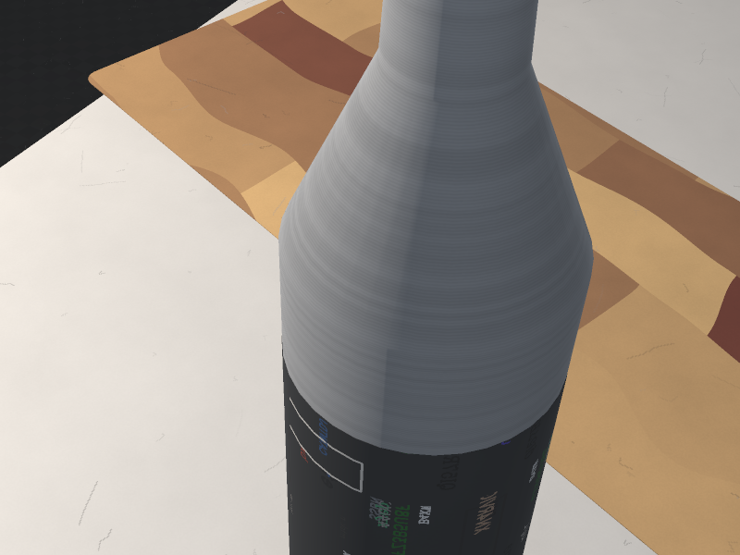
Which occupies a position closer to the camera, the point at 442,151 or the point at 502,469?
the point at 442,151

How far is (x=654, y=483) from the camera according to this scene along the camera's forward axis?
43.8 cm

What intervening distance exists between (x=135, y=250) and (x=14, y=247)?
58 mm

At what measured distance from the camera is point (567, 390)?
47.1 cm

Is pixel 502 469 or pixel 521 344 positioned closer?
pixel 521 344

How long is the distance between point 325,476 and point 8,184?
1.110ft

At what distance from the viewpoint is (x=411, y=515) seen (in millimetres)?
279

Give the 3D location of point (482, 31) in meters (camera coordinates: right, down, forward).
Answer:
(0.021, -0.046, 0.205)

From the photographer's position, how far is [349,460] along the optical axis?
0.271 m

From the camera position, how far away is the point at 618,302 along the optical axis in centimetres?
51.0

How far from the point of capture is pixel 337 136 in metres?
0.238

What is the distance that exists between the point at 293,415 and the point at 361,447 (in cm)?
2.7

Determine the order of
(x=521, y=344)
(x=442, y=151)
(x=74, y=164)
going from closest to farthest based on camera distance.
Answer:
1. (x=442, y=151)
2. (x=521, y=344)
3. (x=74, y=164)

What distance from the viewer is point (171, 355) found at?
478 mm

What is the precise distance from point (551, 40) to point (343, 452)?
0.459 meters

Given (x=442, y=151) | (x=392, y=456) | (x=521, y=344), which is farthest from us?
(x=392, y=456)

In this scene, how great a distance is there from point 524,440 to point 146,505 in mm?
203

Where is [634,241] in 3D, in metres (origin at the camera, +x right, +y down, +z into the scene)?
(0.132, -0.018, 0.541)

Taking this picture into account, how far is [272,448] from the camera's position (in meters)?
0.445

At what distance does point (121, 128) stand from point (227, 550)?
0.896ft

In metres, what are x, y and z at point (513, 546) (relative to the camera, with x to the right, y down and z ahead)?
(0.042, 0.078, 0.314)

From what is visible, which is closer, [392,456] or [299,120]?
[392,456]

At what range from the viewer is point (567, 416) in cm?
46.1
